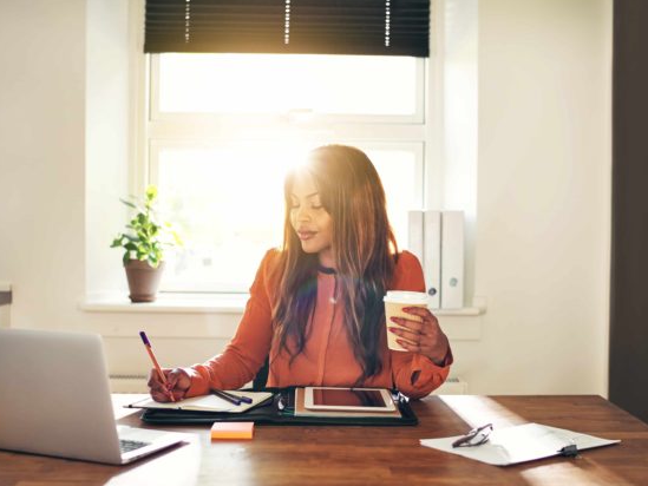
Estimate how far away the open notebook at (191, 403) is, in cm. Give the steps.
Endpoints: (133, 402), (266, 401)
Actual span ~ 27.1 cm
Span in pixels = sqrt((266 - 133)**2 + (402 - 401)**2) = 133 px
Focal length ~ 680 px
Distance from the camera = focal length * actual span / span in pixels = 680 * 27.1 / 133 = 138.6 cm
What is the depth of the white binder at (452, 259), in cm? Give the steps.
Endpoints: (453, 210), (452, 309)
Actual span ~ 37.2 cm
Span in pixels = sqrt((453 - 452)**2 + (309 - 210)**2) = 99 px
Distance from the camera = focal length * actual span / span in pixels = 680 * 37.2 / 99 = 255.5 cm
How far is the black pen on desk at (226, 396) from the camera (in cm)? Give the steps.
Endpoints: (212, 390), (241, 403)
Actual span ~ 6.8 cm
Span in pixels = sqrt((241 - 212)**2 + (403 - 390)**2) = 32 px
Distance from the camera = focal length * actual span / span in pixels = 680 * 6.8 / 32 = 144.5 cm
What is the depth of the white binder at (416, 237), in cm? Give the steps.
Endpoints: (419, 210), (419, 261)
Actual span ~ 19.2 cm
Span in pixels = 261 - 210 = 51 px
Distance from the camera = focal length * actual span / span in pixels = 680 * 19.2 / 51 = 256.0 cm
